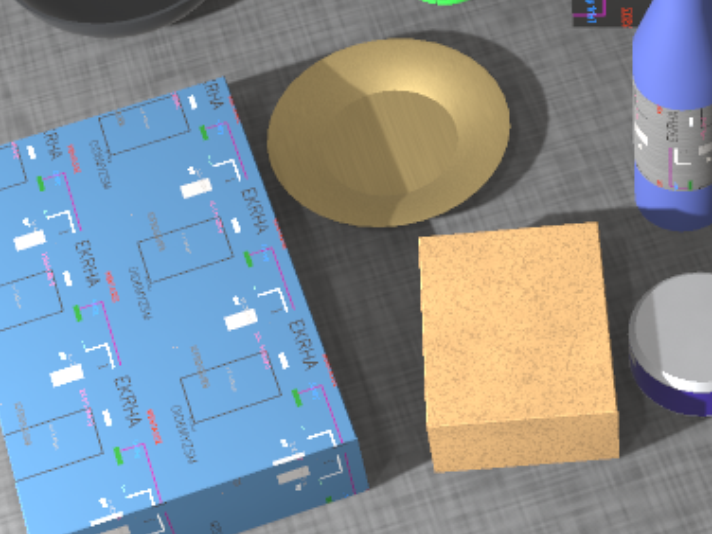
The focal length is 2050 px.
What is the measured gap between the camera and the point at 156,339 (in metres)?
1.20

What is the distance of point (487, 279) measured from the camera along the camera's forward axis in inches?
47.38

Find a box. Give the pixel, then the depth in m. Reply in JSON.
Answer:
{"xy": [146, 336], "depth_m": 1.201}

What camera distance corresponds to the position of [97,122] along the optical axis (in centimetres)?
130.4

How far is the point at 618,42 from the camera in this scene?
1369 mm

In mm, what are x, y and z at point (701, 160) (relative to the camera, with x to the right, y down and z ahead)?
(206, -64, 1216)

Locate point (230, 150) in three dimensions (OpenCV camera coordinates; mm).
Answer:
(-78, -72, 1277)

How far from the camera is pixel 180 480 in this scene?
1139mm

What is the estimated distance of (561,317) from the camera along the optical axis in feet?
3.87

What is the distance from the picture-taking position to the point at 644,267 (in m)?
1.26

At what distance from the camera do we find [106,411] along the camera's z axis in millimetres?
1172
